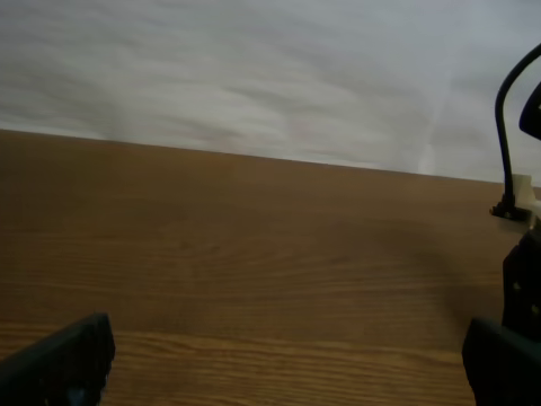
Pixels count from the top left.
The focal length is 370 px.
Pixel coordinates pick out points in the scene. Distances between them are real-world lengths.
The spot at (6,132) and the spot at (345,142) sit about fifty-six centimetres from each other.
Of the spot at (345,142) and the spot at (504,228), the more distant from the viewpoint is the spot at (345,142).
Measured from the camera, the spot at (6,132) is sixty-one centimetres away.
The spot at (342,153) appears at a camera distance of sixty-three centimetres.
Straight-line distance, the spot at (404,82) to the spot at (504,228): twenty-six centimetres.
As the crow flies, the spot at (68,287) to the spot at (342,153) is forty-five centimetres.
